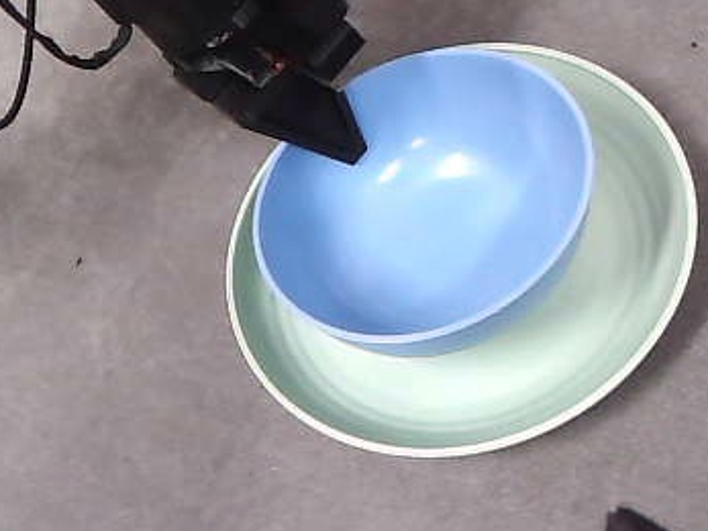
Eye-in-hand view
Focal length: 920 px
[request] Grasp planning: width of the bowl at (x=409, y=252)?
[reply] 13.5 centimetres
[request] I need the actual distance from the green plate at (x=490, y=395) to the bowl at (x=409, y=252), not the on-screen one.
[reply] 7.7 centimetres
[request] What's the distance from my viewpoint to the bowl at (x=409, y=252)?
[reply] 41.4 centimetres
